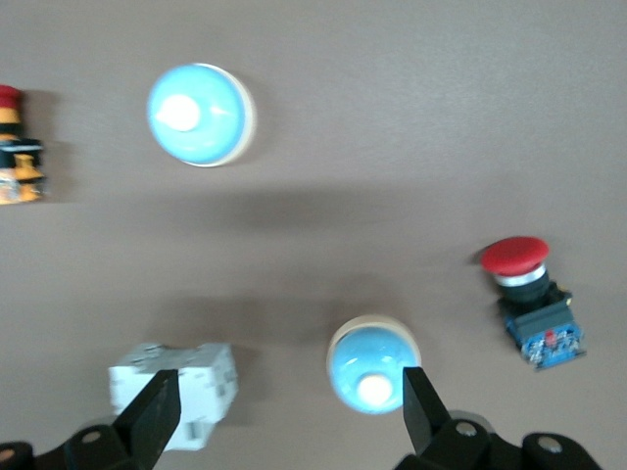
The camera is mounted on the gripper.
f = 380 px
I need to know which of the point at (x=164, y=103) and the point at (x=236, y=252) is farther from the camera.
the point at (x=236, y=252)
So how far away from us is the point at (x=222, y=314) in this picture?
28 cm
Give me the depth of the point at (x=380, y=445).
29 cm
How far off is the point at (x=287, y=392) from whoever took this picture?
29 cm
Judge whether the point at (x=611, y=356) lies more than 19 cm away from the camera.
yes
